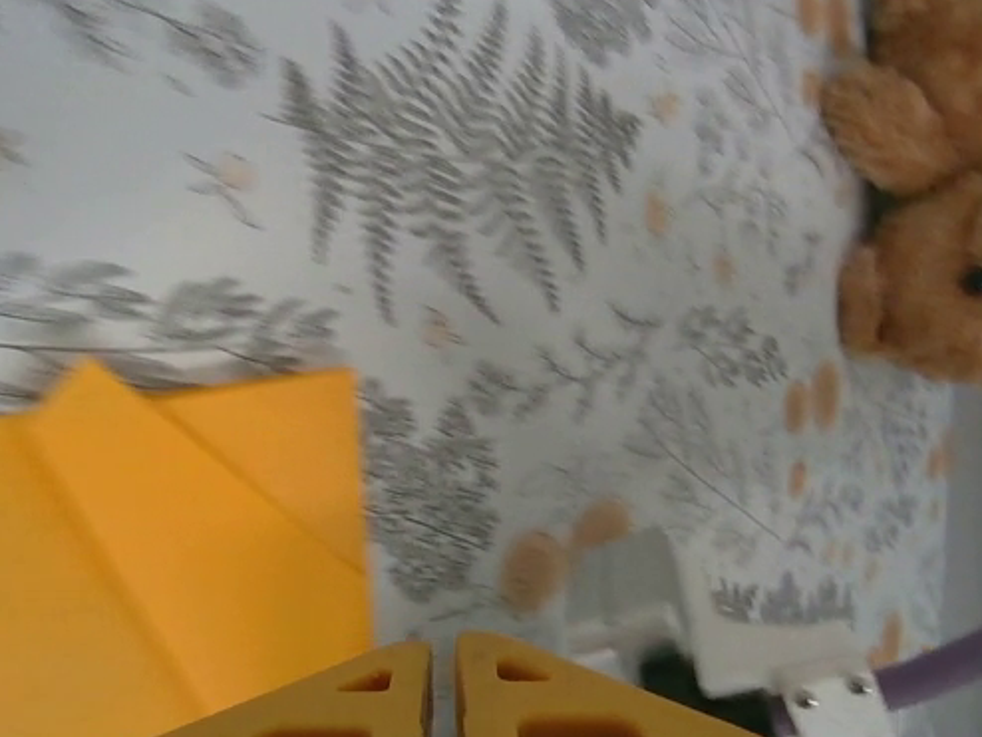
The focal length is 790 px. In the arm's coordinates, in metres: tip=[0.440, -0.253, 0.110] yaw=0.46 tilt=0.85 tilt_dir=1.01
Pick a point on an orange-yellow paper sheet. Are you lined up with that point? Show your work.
Orange-yellow paper sheet: pixel (156, 557)
Spot straight below the gripper: (122, 540)
Gap right in the image ≈ 0.007 m
Gap up in the image ≈ -0.006 m
Image right, in the arm's axes = (cos(yaw), sin(yaw)) = (cos(0.46), sin(0.46)) = (0.896, 0.444)
Image up, in the arm's axes = (-sin(yaw), cos(yaw)) = (-0.444, 0.896)
Move = gap right × image right + gap up × image up = 0.007 × (0.896, 0.444) + (-0.006) × (-0.444, 0.896) = (0.009, -0.002) m
Goal = tip + move = (0.440, -0.253) + (0.009, -0.002) = (0.449, -0.255) m
Distance to move = √(0.009² + (-0.002)²) = 0.009 m
Lined up (within 0.02 m)? 0.009 < 0.02, so yes
